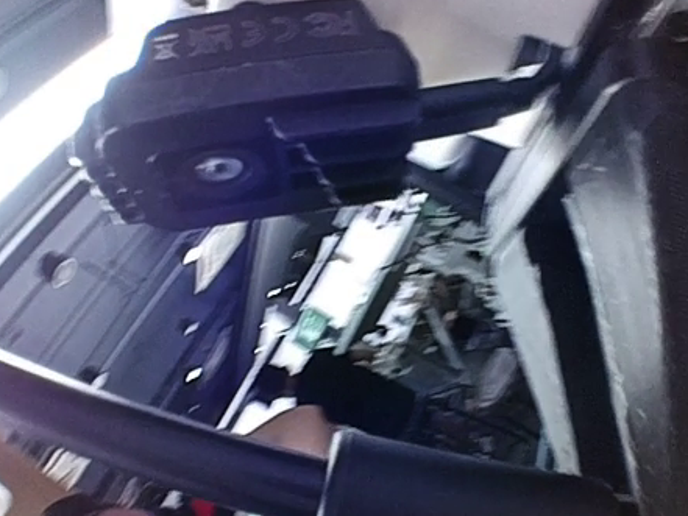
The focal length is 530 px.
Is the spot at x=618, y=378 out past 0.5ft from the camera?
no
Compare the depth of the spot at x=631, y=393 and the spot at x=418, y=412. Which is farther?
the spot at x=418, y=412
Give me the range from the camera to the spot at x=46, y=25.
approximately 7.5ft
